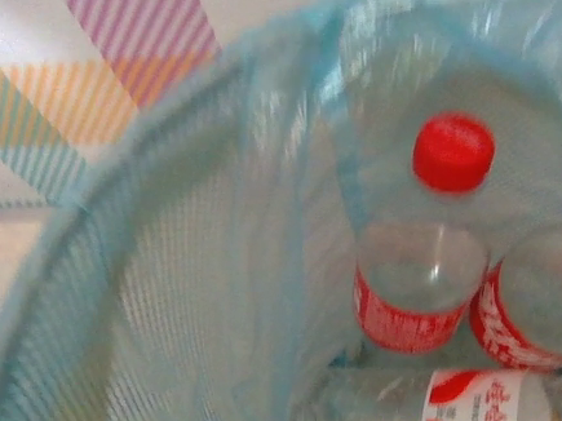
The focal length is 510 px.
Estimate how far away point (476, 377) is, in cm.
25.9
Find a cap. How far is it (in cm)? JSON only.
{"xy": [454, 150], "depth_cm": 18.7}
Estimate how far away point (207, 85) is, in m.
0.164
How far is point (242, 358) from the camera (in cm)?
22.4
